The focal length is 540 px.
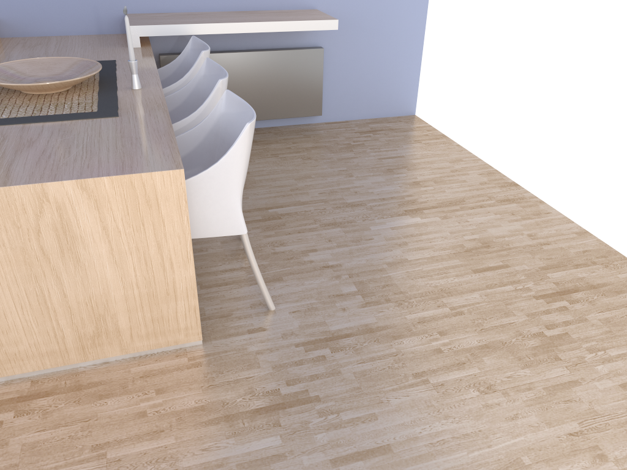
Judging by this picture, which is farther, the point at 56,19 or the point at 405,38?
the point at 405,38

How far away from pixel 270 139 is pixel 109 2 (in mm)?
1360

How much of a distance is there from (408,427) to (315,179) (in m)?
1.91

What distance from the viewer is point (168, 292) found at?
1.90 metres

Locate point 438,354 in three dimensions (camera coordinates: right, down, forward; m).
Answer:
(0.47, 0.45, 2.03)

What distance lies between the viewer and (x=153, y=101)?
229 centimetres

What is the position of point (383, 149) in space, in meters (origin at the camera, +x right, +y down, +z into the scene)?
(0.49, -0.60, 3.83)

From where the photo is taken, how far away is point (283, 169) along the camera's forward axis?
349cm

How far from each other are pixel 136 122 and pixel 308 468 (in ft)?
4.52

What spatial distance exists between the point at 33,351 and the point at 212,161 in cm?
101

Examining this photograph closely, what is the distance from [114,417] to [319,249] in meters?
1.24

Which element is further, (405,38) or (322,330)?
(405,38)

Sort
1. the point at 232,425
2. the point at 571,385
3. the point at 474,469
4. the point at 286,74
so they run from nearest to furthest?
1. the point at 474,469
2. the point at 232,425
3. the point at 571,385
4. the point at 286,74

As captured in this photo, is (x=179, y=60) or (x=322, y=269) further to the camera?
(x=179, y=60)

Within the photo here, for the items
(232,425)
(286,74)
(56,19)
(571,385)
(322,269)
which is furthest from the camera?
(286,74)

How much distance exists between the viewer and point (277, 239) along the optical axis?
2.73m

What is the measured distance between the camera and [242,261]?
100 inches

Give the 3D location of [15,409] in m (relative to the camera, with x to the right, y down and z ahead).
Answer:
(-0.97, 0.57, 1.77)

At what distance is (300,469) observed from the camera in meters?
1.60

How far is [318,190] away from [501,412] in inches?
69.7

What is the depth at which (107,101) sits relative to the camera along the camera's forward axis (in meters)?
2.26

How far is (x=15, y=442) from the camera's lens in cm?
166

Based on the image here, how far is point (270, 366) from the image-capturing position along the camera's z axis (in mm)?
1960
